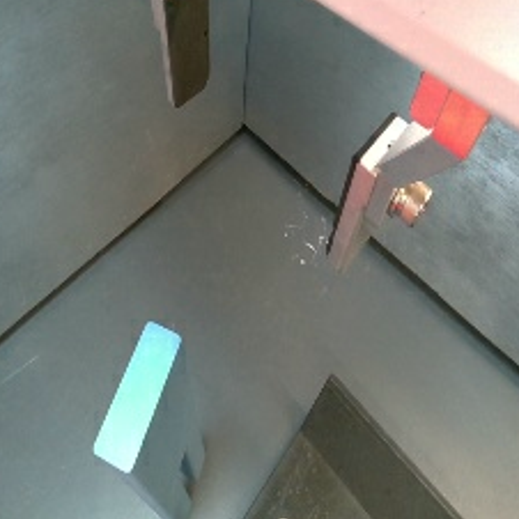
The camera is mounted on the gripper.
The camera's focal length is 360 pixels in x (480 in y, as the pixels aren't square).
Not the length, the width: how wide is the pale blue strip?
15 mm
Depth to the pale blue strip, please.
130 mm
